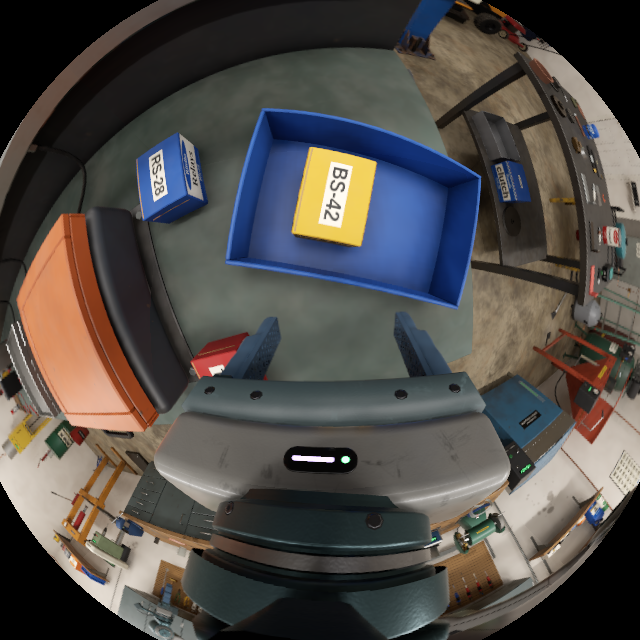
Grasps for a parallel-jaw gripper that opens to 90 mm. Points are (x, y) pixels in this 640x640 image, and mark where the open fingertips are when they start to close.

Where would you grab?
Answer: [[348, 291], [360, 234]]

